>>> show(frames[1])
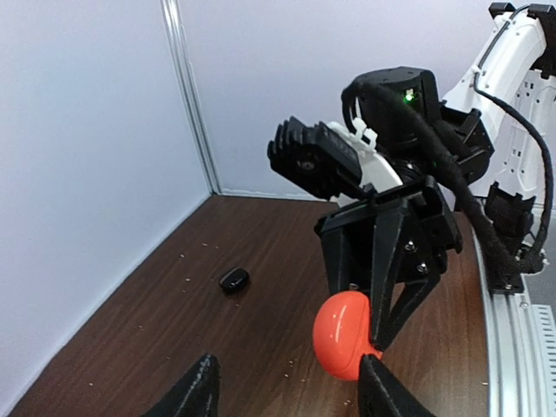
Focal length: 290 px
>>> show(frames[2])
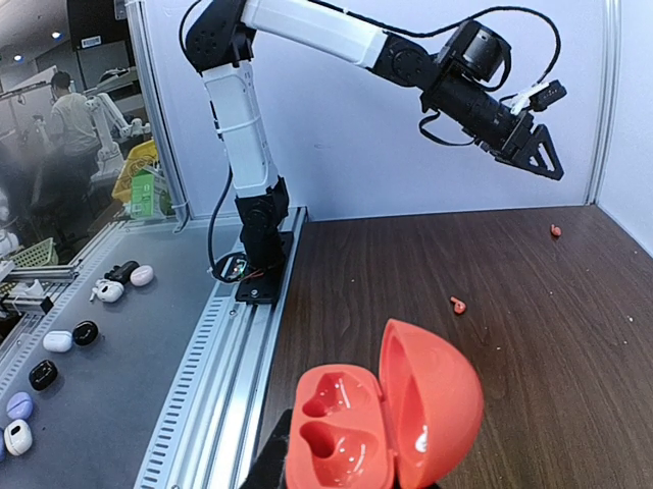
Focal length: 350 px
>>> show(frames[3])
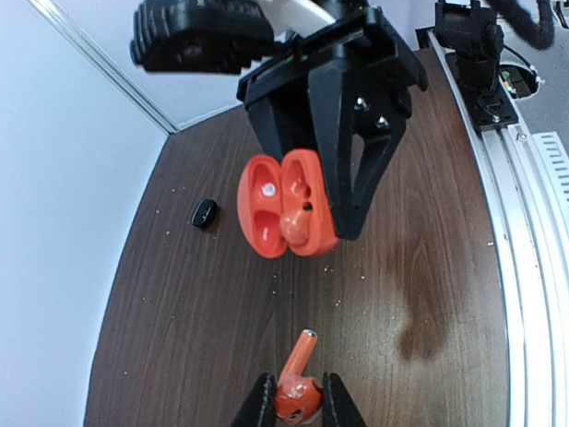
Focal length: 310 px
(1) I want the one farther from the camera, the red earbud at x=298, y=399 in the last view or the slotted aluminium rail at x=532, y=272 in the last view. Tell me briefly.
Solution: The slotted aluminium rail is more distant.
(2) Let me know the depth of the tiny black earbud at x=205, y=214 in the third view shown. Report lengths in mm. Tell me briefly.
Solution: 519 mm or so.
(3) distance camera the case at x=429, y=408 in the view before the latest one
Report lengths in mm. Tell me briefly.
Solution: 55 mm or so.
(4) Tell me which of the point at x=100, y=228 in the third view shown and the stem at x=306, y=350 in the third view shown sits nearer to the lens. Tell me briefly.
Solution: Closer: the stem at x=306, y=350 in the third view shown
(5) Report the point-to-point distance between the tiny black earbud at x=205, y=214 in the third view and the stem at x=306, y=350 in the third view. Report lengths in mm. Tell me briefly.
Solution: About 448 mm.
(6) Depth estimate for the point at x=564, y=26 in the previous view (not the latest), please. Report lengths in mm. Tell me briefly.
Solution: It's 511 mm away.
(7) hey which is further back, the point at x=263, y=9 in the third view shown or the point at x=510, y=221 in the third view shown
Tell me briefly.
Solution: The point at x=510, y=221 in the third view shown is the farther one.
